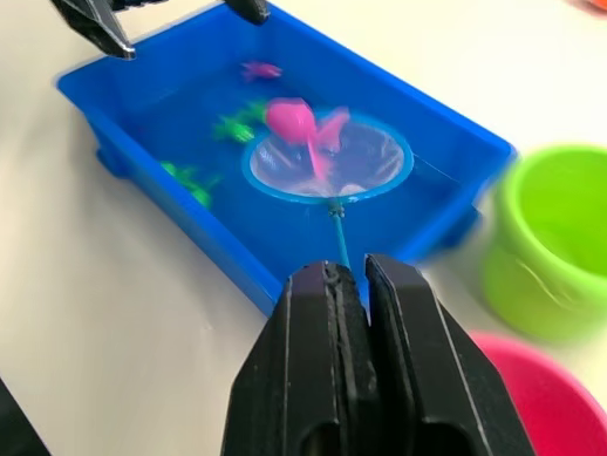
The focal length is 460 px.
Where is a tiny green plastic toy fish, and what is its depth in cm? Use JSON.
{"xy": [232, 129], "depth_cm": 38.8}
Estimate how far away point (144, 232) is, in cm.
35.3
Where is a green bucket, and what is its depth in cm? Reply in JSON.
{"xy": [598, 236], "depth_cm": 31.0}
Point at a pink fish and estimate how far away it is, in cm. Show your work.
Position in the image: (253, 70)
Opposite edges: (243, 70), (281, 70)
Span in the image = 281 - 243 = 38 px
Physical span ≈ 3.7 cm
Distance = focal length × physical span / span in the image = 460 × 3.7 / 38 = 44.8 cm
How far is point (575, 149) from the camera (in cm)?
28.6
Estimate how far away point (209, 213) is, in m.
0.290
